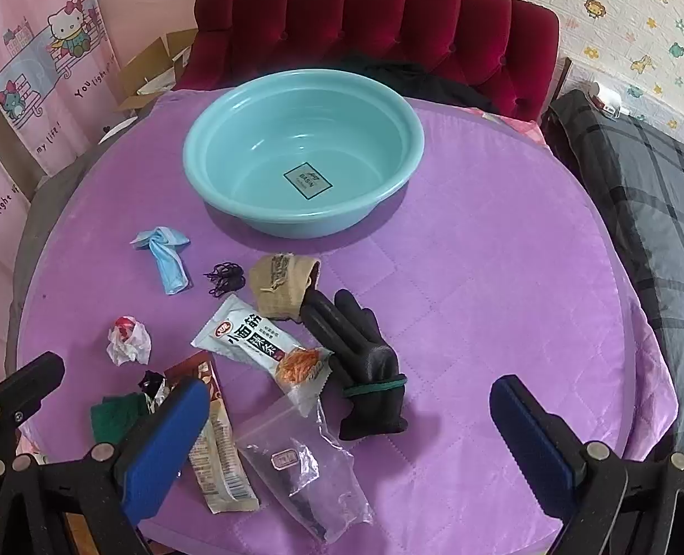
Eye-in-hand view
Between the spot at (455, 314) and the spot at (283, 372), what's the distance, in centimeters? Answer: Approx. 18.5 cm.
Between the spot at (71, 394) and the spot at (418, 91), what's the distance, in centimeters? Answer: Approx. 99.0 cm.
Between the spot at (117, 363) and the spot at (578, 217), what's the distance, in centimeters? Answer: Approx. 61.3 cm.
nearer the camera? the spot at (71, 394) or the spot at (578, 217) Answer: The spot at (71, 394).
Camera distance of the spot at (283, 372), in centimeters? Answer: Approx. 28.9 cm.
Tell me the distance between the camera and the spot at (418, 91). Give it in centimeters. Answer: Approx. 82.3 cm.
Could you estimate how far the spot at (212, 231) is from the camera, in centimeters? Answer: Approx. 39.5 cm.
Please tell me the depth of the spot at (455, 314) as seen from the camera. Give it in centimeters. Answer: Approx. 34.4 cm.
